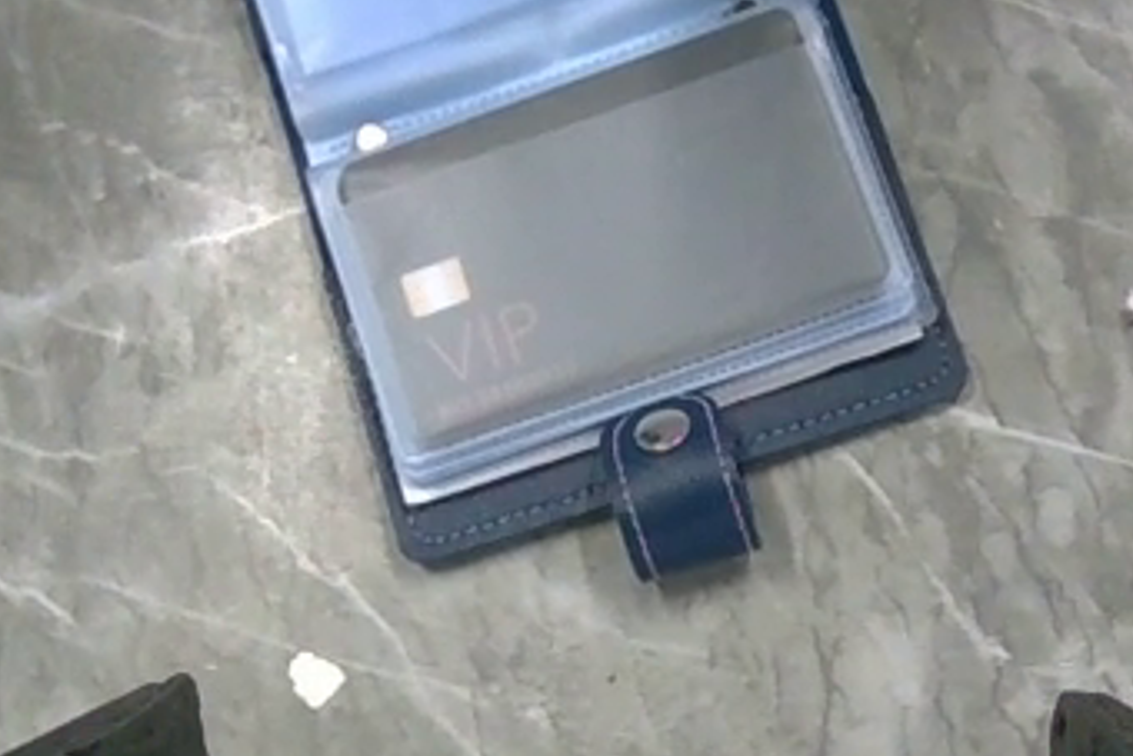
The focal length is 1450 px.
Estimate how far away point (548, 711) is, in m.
0.255
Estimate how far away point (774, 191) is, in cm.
24.9
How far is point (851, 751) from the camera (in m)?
0.250
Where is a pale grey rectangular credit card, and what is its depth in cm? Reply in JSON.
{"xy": [631, 221], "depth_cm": 25.0}
